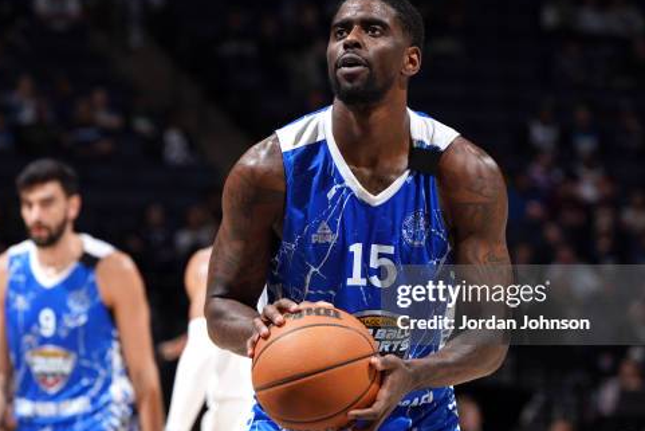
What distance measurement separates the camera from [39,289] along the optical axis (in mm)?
6600

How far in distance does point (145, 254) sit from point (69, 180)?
246 inches

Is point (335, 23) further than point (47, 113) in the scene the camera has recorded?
No

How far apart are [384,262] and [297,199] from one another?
1.07 ft

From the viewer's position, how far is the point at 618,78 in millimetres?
18306

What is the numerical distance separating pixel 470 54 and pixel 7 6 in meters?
5.86

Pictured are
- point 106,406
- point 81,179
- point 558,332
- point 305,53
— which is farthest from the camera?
point 305,53

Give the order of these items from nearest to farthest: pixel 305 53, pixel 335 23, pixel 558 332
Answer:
pixel 335 23, pixel 558 332, pixel 305 53

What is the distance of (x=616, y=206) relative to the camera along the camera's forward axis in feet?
50.6

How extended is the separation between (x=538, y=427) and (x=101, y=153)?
5640 mm

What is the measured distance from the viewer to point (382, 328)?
14.0 ft

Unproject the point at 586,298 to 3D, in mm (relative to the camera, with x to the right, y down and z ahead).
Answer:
(1913, 602, 10241)

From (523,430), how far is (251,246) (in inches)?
275

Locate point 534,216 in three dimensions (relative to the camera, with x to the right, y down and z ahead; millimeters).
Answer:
(2238, 14, 14932)

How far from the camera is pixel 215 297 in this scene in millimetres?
4247

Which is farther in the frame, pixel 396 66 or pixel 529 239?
pixel 529 239

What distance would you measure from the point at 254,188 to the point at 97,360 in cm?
253

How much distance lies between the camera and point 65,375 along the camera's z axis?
21.3 feet

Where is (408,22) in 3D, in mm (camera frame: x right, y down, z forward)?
(259, -583, 4264)

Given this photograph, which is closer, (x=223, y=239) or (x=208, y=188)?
(x=223, y=239)

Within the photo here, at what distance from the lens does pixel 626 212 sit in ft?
50.2

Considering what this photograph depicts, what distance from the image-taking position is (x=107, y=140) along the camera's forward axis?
1444 cm

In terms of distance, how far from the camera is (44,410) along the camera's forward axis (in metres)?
6.45
